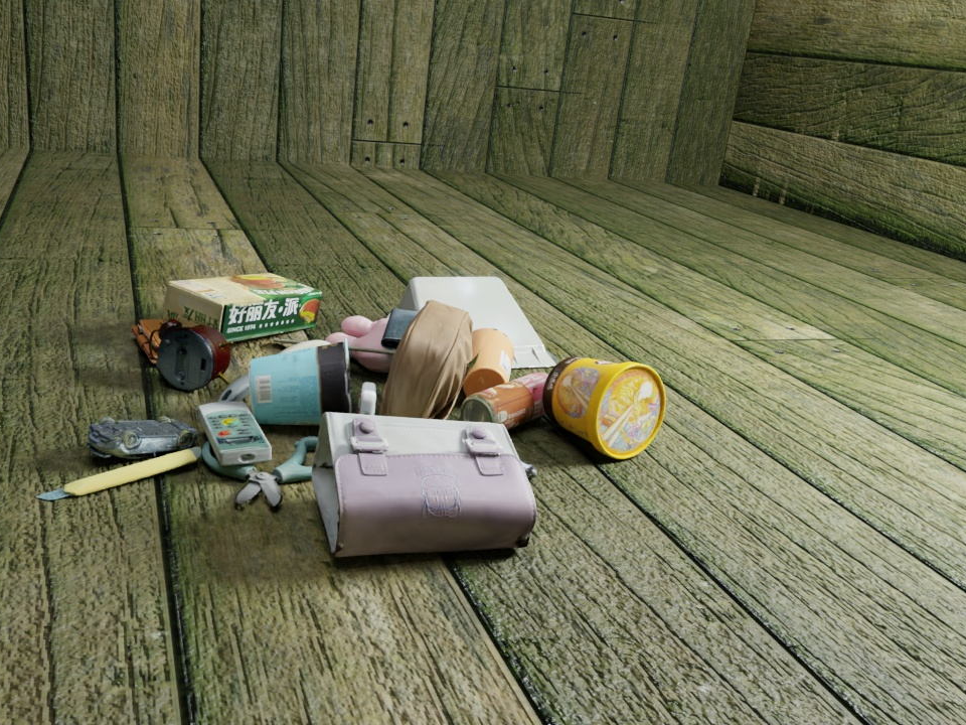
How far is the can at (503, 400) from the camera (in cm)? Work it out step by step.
Endpoints: (459, 418), (544, 386)
Physical size: about 11.7 cm
Apparent size = sqrt((544 - 459)^2 + (418 - 386)^2) = 91 px
Focal length: about 920 px
Depth = focal length * physical size / apparent size = 920 * 11.7 / 91 = 118.3 cm
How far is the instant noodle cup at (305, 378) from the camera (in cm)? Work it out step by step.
Endpoints: (249, 383), (349, 383)
Physical size: about 12.1 cm
Apparent size = 349 - 249 = 100 px
Depth = focal length * physical size / apparent size = 920 * 12.1 / 100 = 111.3 cm
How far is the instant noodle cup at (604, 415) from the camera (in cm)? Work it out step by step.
Endpoints: (544, 407), (665, 407)
Physical size: about 15.1 cm
Apparent size = 665 - 544 = 121 px
Depth = focal length * physical size / apparent size = 920 * 15.1 / 121 = 114.8 cm
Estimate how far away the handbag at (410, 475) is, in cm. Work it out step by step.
Endpoints: (312, 484), (531, 484)
Physical size: about 21.5 cm
Apparent size = 531 - 312 = 219 px
Depth = focal length * physical size / apparent size = 920 * 21.5 / 219 = 90.3 cm
